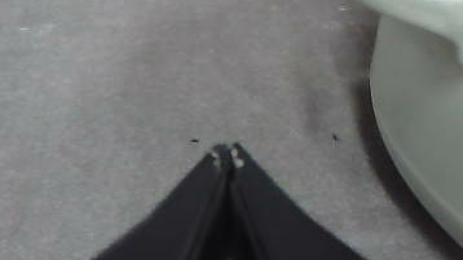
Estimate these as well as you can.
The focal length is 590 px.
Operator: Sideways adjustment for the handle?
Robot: Right 69 mm.
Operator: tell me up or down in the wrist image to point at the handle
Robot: Up.
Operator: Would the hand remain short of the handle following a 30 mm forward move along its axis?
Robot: Yes.
